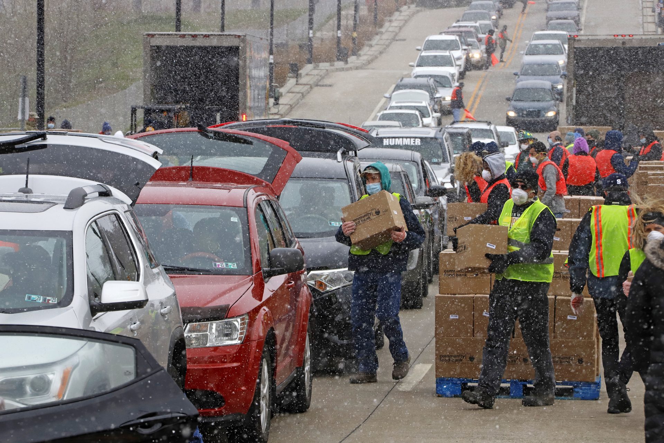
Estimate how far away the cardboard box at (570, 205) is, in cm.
2842.2
